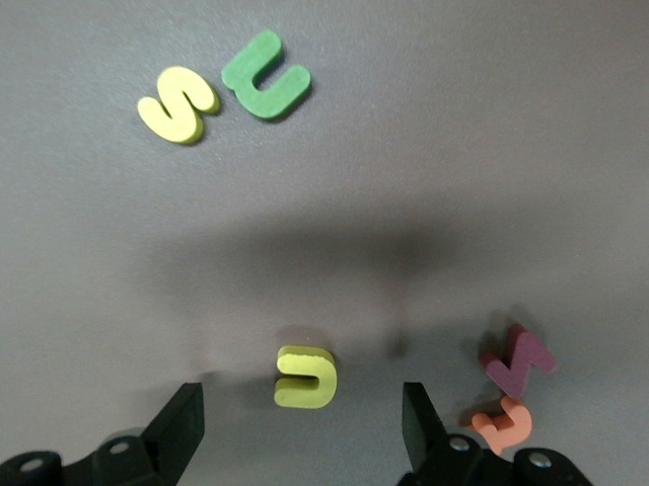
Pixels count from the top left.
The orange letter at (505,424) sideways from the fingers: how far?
8 cm right
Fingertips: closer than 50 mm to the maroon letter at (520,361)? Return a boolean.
False
